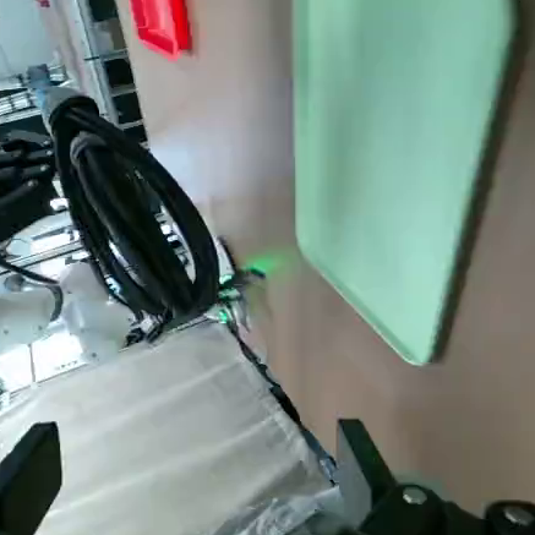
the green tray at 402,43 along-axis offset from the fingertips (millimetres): 263
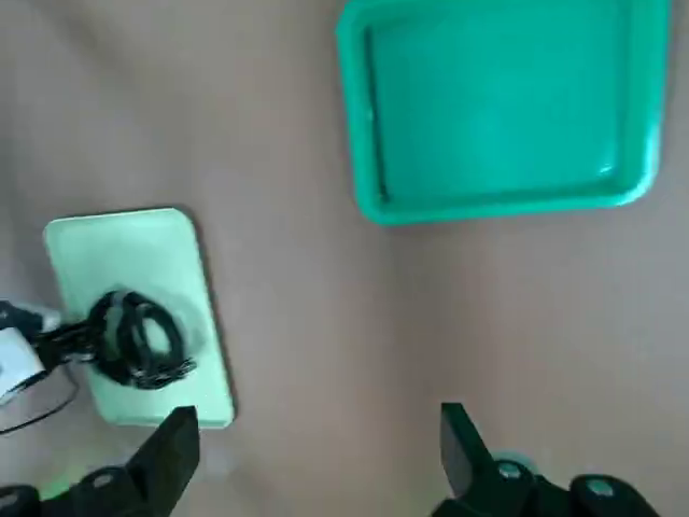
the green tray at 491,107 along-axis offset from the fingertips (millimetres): 356
